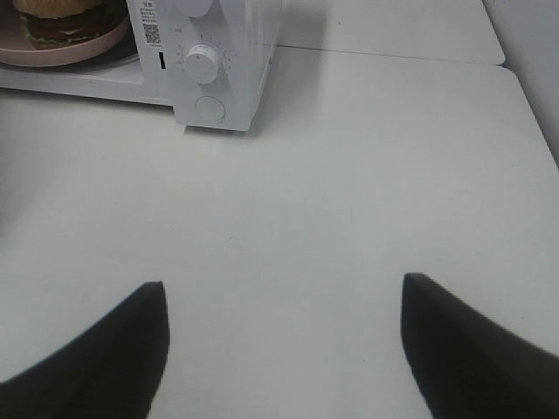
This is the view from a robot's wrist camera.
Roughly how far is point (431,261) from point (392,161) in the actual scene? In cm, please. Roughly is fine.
14
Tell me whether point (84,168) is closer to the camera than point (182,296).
no
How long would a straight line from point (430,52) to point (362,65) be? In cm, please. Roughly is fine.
12
